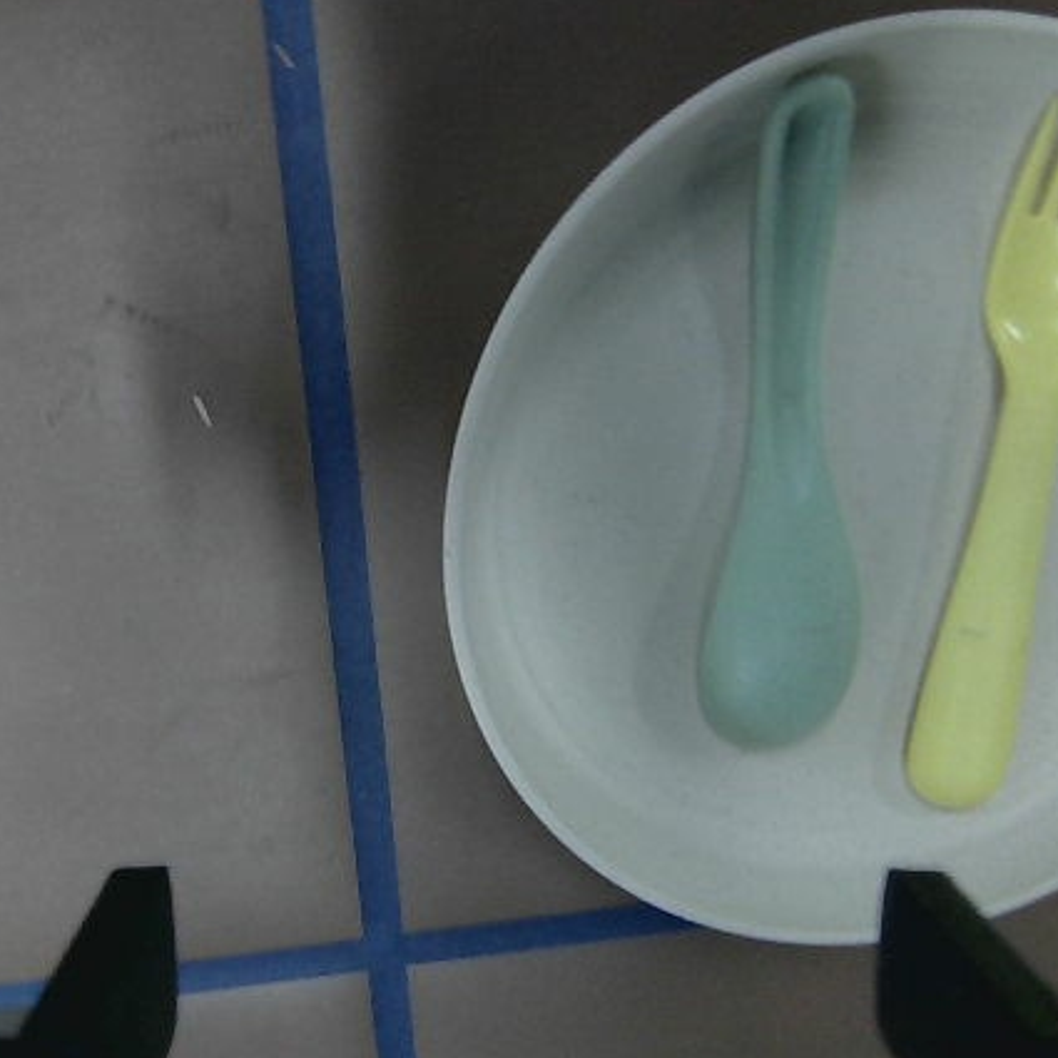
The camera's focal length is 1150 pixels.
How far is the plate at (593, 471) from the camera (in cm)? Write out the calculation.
True size ≈ 20.0 cm
Edge pixels: (819, 36), (819, 942)
Size in pixels = 942 − 36 = 906 px
Depth = focal length × true size / size in pixels = 1150 × 20.0 / 906 = 25.4 cm
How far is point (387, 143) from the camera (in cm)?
23.4
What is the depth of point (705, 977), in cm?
30.6
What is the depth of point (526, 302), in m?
0.230
